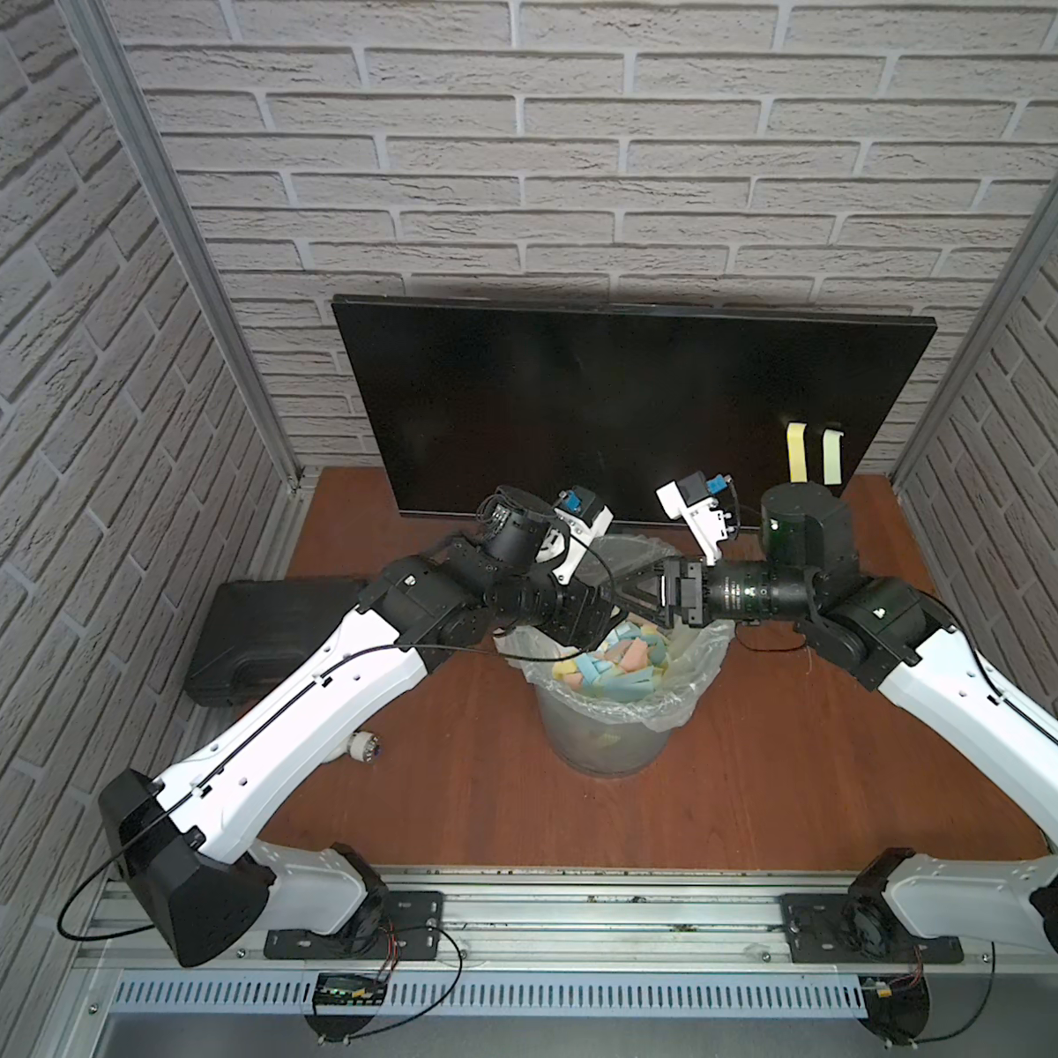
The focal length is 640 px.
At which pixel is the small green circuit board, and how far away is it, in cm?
(332, 988), 73.4 cm
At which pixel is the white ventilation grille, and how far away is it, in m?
(267, 995), 0.715 m
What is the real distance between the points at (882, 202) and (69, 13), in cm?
99.6
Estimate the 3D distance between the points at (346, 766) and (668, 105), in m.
0.95
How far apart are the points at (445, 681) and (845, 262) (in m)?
0.86
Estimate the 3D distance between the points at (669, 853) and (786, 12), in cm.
100.3
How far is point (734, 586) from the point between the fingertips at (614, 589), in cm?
12.8
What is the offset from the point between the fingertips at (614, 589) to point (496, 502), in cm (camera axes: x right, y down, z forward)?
-10.7, -8.2, -12.5
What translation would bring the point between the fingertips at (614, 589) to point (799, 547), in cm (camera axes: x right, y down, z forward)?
14.4, -4.5, -12.5
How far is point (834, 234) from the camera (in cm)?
91.0
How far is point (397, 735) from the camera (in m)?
0.90
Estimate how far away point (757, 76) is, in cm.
75.9
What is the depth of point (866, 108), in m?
0.79
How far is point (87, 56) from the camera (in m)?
0.72
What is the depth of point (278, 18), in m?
0.72
